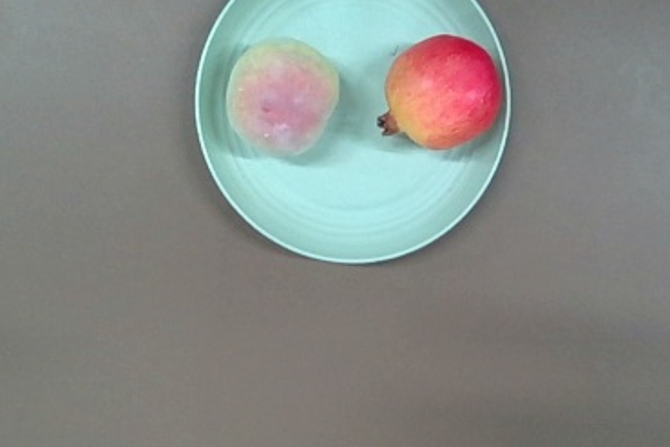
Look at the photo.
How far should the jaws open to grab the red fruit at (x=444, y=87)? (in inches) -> The red fruit at (x=444, y=87): about 3.1 in.
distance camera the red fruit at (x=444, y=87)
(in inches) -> Its depth is about 17.9 in.
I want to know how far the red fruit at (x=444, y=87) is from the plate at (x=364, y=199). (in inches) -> Somewhere around 4.5 in.
